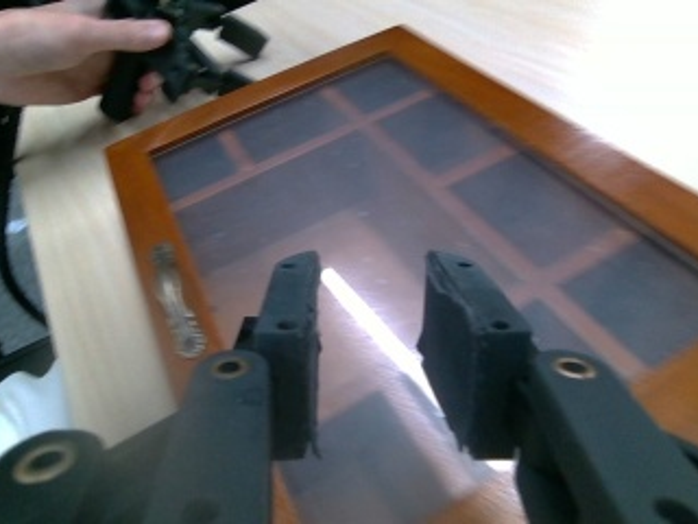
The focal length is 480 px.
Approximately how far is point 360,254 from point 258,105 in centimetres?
15.2

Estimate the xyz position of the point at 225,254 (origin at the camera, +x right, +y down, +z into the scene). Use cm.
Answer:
(-6.5, -0.4, 24.7)

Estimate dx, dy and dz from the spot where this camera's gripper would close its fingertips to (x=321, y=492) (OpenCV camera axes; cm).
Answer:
(-1.4, 7.7, 5.9)

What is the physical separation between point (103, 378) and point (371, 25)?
0.376 m

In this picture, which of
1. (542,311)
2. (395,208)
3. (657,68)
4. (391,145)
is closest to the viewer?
(542,311)

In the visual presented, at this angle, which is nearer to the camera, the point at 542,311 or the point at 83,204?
the point at 542,311

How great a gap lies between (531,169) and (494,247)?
2.32 inches

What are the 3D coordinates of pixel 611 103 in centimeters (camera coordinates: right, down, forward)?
(17.1, -10.3, 31.3)

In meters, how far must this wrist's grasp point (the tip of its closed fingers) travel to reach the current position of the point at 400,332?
0.102

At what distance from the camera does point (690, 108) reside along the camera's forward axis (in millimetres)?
299

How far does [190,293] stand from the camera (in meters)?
0.217

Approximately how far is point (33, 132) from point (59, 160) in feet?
0.225

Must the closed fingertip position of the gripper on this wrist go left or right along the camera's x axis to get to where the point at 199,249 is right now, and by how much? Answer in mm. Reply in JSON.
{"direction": "left", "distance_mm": 84}

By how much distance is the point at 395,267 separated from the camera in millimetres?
232

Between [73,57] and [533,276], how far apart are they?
32.3 centimetres

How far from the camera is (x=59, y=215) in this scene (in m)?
0.328

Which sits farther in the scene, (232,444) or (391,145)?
(391,145)

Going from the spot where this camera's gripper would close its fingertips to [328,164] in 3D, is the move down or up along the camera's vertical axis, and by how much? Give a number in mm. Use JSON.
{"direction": "up", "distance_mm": 65}

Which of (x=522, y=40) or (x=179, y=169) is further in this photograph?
(x=522, y=40)

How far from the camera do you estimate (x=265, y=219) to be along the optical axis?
0.855 ft

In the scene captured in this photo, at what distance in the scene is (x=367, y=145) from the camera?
0.952 ft

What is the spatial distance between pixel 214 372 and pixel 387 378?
0.139 metres

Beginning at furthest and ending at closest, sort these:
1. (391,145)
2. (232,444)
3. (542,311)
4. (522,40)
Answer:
(522,40), (391,145), (542,311), (232,444)

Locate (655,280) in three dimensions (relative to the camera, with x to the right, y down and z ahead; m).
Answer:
(0.133, 0.008, 0.209)

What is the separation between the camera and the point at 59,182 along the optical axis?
353 mm

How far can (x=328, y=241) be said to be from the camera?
0.811ft

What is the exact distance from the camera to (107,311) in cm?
26.3
